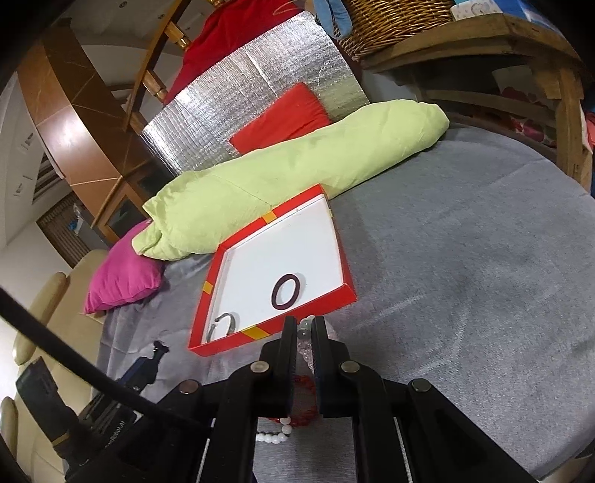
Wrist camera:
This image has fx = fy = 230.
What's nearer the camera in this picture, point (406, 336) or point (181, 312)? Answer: point (406, 336)
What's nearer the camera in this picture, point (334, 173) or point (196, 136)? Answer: point (334, 173)
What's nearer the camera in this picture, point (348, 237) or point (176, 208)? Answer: point (348, 237)
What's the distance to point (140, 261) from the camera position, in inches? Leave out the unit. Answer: 23.9
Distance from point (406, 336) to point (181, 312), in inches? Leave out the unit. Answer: 18.5
